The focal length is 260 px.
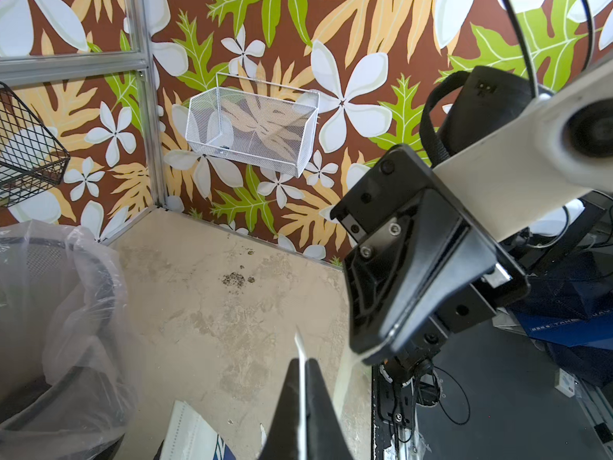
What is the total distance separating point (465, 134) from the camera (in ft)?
0.60

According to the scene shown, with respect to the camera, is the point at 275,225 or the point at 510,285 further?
the point at 275,225

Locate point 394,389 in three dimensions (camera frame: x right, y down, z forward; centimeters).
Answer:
(18.3, 31.1, 55.2)

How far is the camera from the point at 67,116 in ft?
1.69

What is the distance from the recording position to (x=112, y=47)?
22.13 inches

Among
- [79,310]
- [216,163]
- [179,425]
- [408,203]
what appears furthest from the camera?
[216,163]

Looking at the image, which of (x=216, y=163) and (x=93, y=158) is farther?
(x=216, y=163)

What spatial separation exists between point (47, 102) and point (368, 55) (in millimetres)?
621

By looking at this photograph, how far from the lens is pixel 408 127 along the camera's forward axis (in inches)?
23.23

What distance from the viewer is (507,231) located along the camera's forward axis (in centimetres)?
13.6

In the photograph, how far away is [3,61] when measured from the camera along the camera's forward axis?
15.22 inches

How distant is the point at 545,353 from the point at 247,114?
38.61 inches

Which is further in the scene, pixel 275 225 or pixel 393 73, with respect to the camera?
pixel 275 225

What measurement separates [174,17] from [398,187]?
2.325 feet

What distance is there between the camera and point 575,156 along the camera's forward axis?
97mm

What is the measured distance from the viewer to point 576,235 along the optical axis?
1.168 feet

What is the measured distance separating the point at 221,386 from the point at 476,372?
57.3cm

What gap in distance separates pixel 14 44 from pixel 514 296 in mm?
700

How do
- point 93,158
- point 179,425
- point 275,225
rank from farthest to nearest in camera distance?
point 275,225 → point 93,158 → point 179,425

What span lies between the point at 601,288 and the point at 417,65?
0.63 m

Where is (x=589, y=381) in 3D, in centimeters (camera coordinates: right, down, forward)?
(70.3, 35.3, 66.5)

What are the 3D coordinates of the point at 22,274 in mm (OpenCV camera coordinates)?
(-347, 51, 313)

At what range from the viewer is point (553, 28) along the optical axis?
45.7 cm
